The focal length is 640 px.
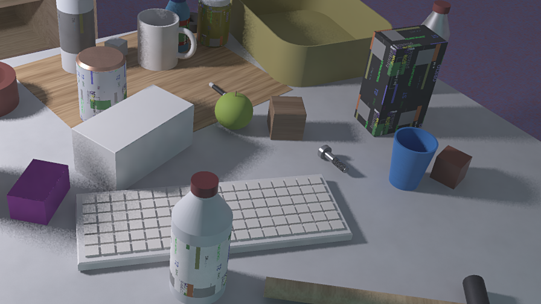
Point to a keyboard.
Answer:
(252,202)

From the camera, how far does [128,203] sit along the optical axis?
2.834 ft

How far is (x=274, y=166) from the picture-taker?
99.2cm

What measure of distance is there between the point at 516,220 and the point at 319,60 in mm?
439

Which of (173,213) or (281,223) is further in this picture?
(281,223)

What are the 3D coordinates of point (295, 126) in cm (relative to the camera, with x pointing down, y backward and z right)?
(-4.1, -103.3, 4.0)

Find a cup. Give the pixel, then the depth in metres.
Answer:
[409, 160], 0.939 metres

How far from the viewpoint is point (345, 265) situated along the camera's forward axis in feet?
2.77

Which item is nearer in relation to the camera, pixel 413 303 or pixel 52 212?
pixel 413 303

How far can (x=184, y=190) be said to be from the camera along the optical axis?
89.8 centimetres

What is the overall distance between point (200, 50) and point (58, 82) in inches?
11.01

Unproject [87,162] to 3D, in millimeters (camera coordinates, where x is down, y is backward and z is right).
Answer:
(15, -901, -256)

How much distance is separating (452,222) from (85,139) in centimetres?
53.3

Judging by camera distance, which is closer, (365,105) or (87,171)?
(87,171)

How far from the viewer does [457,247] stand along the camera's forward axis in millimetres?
895

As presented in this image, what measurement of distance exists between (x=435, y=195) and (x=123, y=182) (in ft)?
1.52

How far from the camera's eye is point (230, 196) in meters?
0.90

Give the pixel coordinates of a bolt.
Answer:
[332,158]

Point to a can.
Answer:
(100, 79)

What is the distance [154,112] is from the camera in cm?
93.6

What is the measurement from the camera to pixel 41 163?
87.0 centimetres
